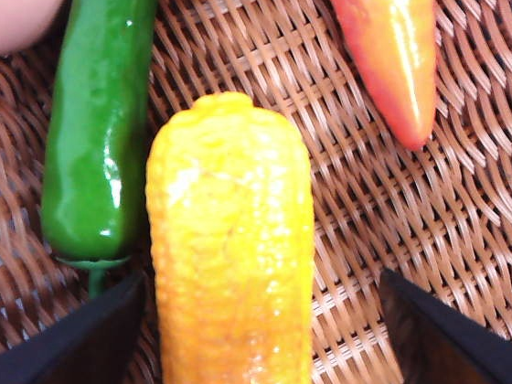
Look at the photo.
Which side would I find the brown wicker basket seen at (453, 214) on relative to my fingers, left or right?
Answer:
right
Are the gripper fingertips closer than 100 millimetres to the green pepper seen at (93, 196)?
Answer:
yes
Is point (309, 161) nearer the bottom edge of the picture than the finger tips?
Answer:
no
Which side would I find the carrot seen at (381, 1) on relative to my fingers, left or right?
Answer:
right
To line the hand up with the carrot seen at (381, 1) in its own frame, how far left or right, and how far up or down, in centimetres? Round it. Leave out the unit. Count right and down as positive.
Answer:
3, -8
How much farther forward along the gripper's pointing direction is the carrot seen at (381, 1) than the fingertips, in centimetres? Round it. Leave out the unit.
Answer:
3
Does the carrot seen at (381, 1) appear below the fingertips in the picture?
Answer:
no
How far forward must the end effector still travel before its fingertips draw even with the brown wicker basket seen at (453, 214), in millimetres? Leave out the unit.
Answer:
35
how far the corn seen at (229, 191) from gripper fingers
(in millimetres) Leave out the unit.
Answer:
35
